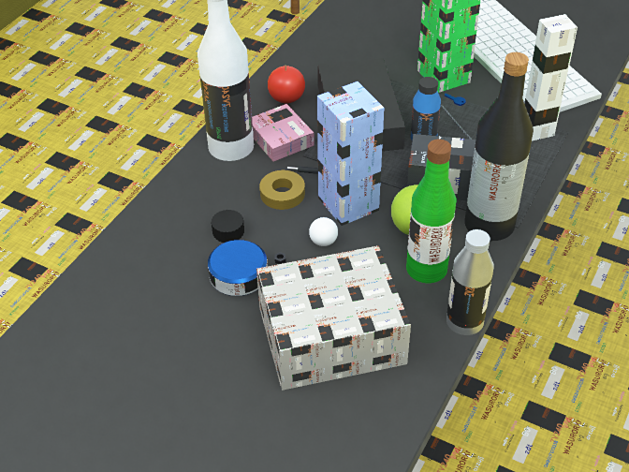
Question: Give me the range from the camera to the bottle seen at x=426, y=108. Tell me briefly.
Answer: Close to 1.55 meters.

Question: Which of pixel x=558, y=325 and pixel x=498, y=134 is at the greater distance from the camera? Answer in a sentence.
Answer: Pixel x=558, y=325 is farther.

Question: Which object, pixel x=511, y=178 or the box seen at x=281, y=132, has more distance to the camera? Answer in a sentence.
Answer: I think the box seen at x=281, y=132.

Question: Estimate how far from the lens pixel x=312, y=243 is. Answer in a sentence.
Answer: The camera is 1.45 meters from pixel x=312, y=243.

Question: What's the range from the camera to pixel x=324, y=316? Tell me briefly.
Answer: Close to 1.25 meters.

